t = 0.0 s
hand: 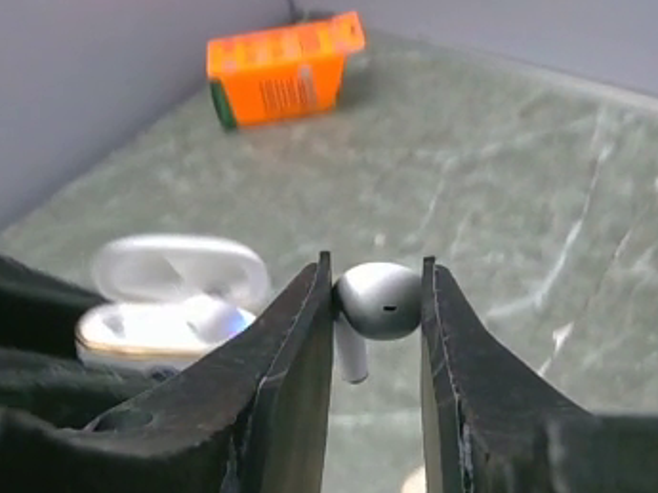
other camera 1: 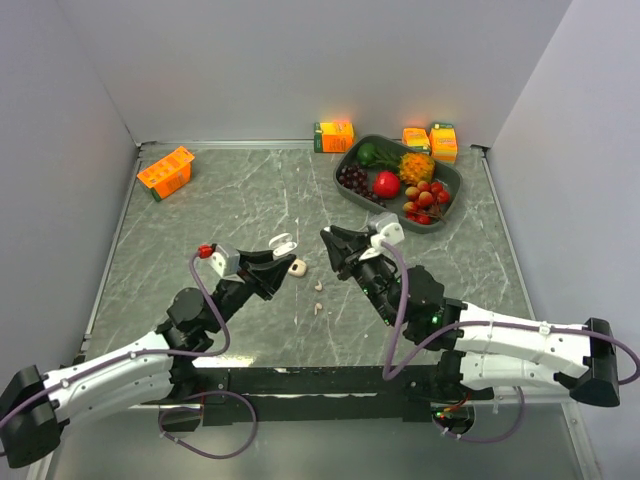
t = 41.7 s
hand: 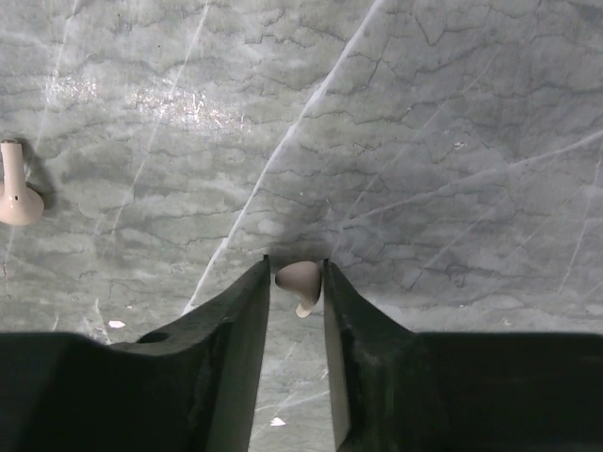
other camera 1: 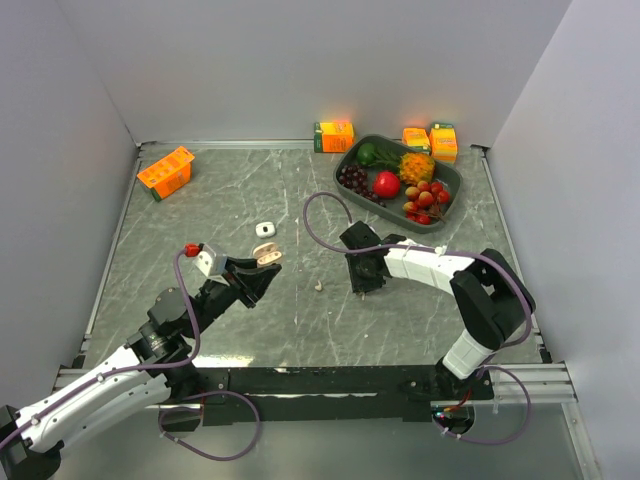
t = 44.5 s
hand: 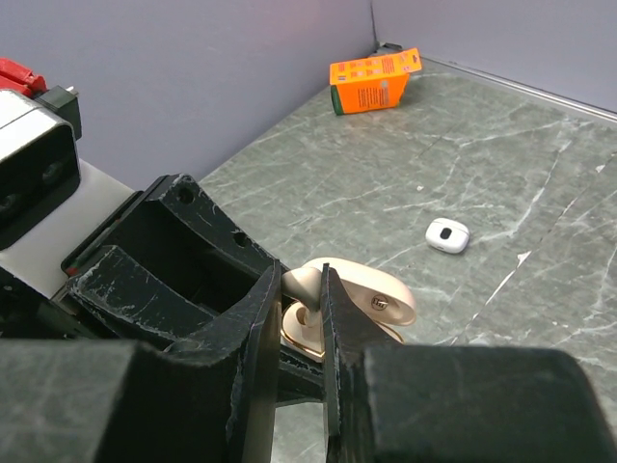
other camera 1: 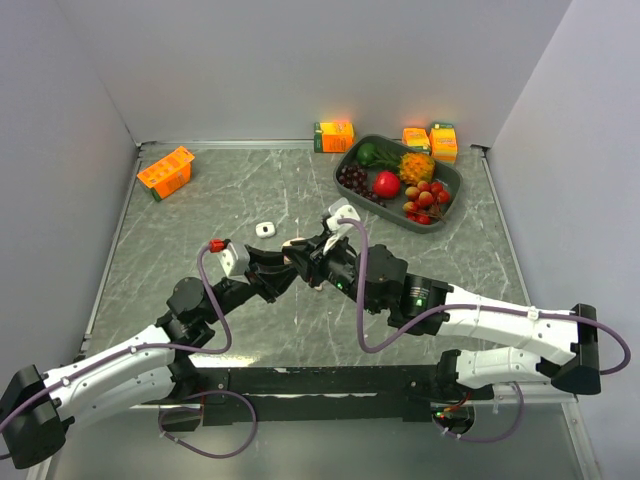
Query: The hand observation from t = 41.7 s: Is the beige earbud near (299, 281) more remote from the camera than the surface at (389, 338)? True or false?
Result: True.
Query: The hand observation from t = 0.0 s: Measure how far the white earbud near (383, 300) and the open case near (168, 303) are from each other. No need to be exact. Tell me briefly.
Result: I'd say 12 cm.
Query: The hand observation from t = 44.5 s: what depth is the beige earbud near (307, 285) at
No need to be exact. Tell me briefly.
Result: Roughly 15 cm.
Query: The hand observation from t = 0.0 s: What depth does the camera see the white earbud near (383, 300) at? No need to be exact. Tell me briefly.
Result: Approximately 12 cm.
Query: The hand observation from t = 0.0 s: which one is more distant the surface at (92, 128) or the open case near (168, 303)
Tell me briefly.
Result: The surface at (92, 128), it's more distant.
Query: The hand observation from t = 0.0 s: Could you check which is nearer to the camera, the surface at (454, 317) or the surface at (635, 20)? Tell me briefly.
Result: Closer: the surface at (454, 317)
